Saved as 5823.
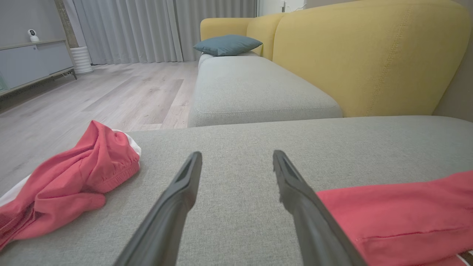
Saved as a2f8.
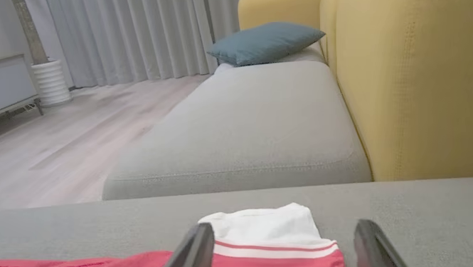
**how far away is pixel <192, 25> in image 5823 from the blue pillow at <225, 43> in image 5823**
217.6 cm

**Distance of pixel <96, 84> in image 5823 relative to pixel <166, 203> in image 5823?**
278.9 cm

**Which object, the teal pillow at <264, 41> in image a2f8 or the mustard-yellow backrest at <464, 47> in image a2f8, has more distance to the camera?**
The teal pillow

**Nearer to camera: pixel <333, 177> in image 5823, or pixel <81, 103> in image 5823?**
Pixel <333, 177> in image 5823

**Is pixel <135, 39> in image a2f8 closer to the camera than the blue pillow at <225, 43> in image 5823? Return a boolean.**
False

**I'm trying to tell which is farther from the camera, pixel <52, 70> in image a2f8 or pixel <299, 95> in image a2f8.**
Pixel <52, 70> in image a2f8

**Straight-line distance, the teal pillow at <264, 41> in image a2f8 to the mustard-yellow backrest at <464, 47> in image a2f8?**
135.3 cm

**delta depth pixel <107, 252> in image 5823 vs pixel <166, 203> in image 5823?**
11.8 cm

